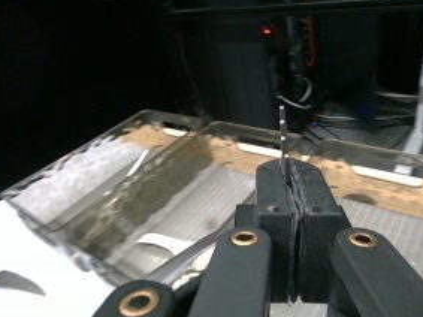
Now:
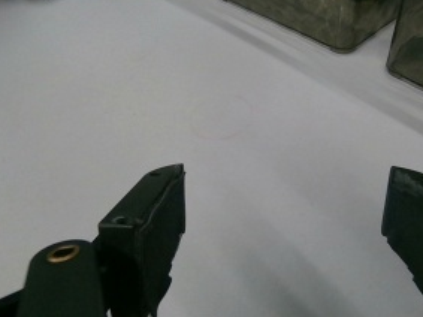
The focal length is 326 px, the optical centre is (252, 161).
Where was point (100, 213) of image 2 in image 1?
out of view
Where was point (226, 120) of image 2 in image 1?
out of view
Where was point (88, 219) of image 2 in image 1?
out of view
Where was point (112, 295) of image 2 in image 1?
on the gripper
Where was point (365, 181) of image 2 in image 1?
out of view
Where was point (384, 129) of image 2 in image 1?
out of view
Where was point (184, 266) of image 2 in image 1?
out of view
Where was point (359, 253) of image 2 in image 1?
out of view
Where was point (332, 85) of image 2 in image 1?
out of view
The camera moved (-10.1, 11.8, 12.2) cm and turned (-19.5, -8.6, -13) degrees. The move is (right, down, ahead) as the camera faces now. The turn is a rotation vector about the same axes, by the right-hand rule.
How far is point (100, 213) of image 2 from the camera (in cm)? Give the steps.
Match in image 1: out of view, so can't triangulate
Depth by eye ≈ 17.1 cm
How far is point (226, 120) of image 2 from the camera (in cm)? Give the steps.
Match in image 1: out of view, so can't triangulate
Depth by eye ≈ 20.0 cm
